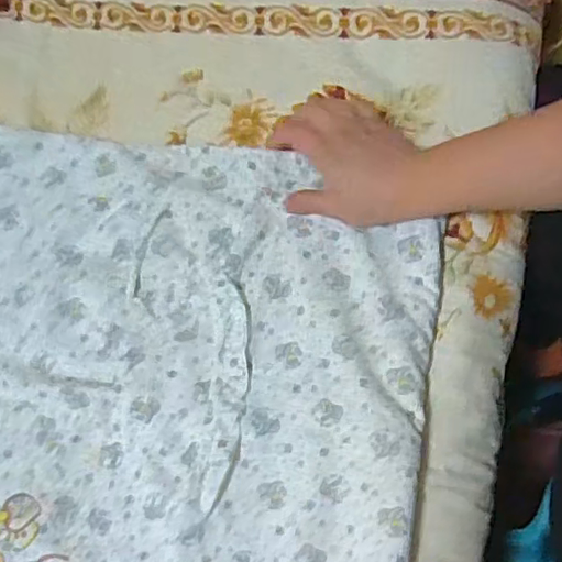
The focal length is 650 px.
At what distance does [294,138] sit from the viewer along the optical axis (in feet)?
1.761

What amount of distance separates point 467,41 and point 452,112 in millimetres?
58

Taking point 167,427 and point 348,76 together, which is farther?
point 348,76

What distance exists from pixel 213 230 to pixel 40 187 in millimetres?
159

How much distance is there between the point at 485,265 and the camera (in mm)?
542

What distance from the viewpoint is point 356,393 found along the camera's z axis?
1.598 feet

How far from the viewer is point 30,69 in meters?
0.620

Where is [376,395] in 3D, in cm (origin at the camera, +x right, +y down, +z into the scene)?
(7.3, 8.8, 48.6)

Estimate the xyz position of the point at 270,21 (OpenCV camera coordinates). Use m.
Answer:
(-0.008, -0.220, 0.602)

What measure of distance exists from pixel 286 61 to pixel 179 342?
0.861 feet

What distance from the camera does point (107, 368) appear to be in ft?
1.752

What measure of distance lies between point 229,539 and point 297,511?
0.183ft

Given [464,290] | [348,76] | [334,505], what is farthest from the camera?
[348,76]

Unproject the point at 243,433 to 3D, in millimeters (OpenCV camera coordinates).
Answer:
(-29, 122, 501)

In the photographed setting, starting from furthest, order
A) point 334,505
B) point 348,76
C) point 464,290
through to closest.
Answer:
1. point 348,76
2. point 464,290
3. point 334,505

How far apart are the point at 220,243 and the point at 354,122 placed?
145mm

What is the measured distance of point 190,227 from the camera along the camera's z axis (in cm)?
56.5

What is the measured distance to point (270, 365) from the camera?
51.8 cm

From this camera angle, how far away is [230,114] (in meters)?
0.589

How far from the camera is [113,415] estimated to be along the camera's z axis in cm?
51.4

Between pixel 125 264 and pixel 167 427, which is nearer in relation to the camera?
pixel 167 427

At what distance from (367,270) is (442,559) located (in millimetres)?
237
